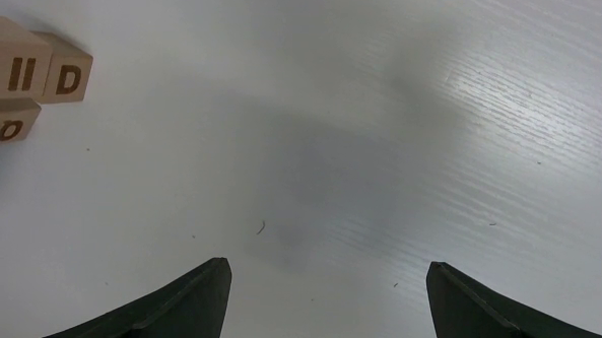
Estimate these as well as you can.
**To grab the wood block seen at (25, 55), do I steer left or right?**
Left.

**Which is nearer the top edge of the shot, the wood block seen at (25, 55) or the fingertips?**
The wood block seen at (25, 55).

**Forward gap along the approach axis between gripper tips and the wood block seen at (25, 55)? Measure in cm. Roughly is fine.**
11 centimeters.

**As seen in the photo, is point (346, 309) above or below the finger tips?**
Below.

